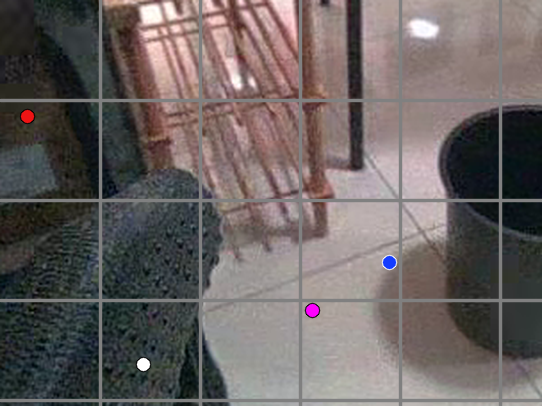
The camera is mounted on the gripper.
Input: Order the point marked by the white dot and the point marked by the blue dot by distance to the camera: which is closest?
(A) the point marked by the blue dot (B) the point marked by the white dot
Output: B
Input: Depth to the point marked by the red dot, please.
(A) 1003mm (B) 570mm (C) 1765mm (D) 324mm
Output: A
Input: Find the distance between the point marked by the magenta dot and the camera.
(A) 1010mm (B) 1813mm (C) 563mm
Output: A
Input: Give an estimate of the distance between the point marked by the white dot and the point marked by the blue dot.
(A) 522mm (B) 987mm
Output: B
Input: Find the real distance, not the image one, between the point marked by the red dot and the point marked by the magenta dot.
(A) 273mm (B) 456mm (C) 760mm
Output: B
